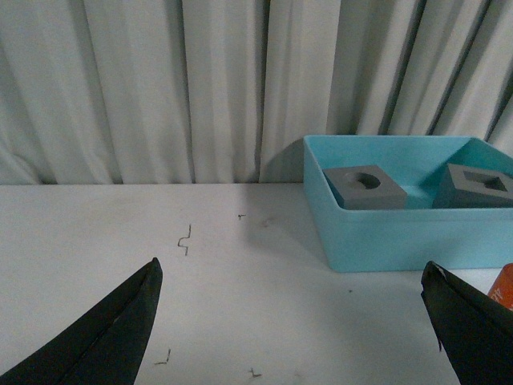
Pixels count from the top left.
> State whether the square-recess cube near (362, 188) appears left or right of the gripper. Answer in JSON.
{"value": "right"}
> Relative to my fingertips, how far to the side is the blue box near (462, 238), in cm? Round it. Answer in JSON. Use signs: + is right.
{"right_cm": 24}
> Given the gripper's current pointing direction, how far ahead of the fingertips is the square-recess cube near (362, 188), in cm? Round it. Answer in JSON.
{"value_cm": 32}
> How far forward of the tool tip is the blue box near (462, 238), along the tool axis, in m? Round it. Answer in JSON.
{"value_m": 0.23}
